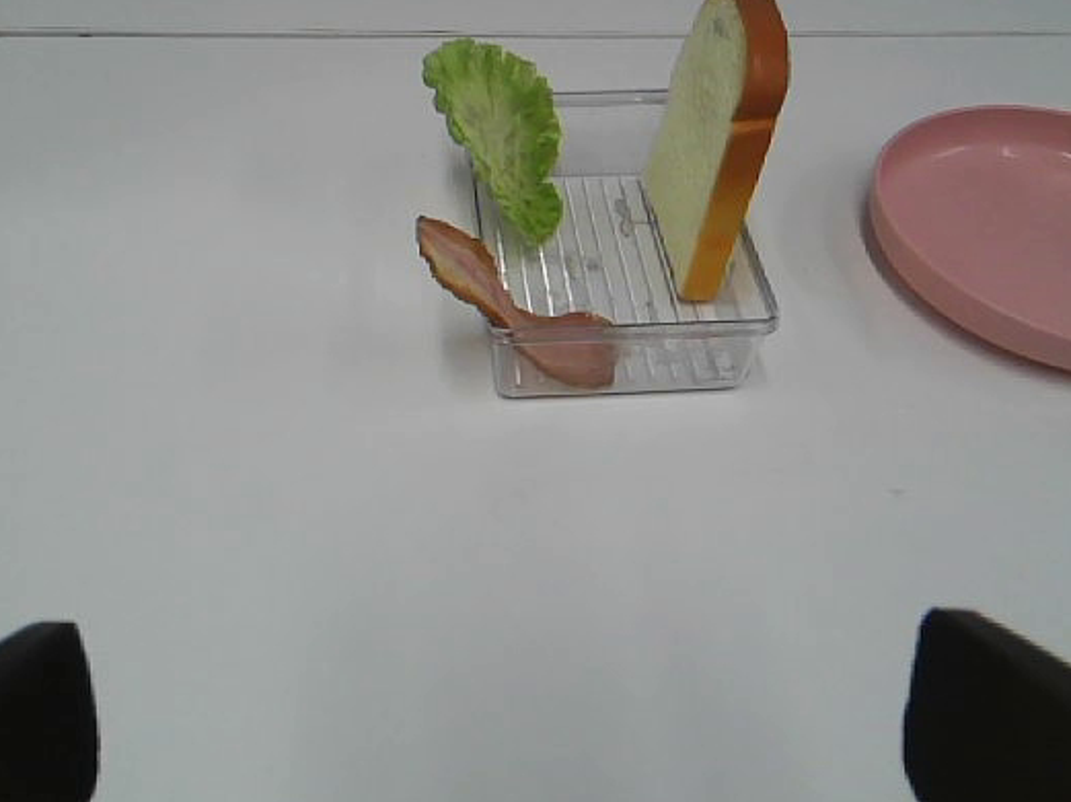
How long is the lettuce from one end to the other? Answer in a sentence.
The object referred to as the lettuce is roughly 10 cm long.
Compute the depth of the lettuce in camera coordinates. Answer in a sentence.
The distance from the camera to the lettuce is 55 cm.
